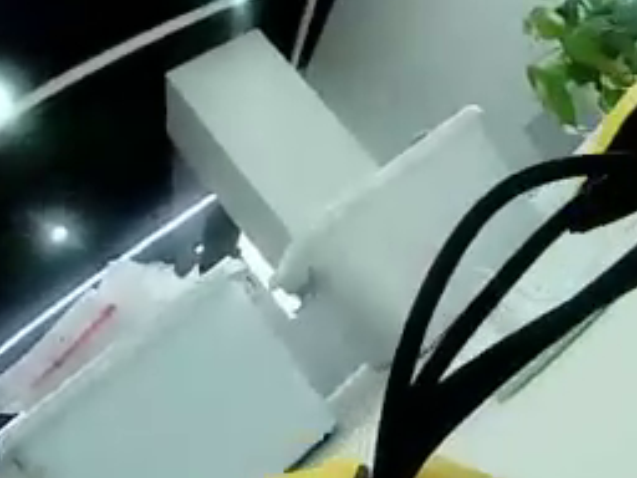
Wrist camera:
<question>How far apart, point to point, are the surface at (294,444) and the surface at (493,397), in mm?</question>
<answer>357 mm</answer>
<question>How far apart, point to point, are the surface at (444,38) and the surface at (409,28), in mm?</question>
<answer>302 mm</answer>
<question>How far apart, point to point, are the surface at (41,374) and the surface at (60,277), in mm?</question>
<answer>4585 mm</answer>
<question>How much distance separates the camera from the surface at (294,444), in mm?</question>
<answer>669 mm</answer>
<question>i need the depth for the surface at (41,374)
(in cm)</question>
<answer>65.4 cm</answer>
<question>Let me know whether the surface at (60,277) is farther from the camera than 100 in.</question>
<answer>yes</answer>
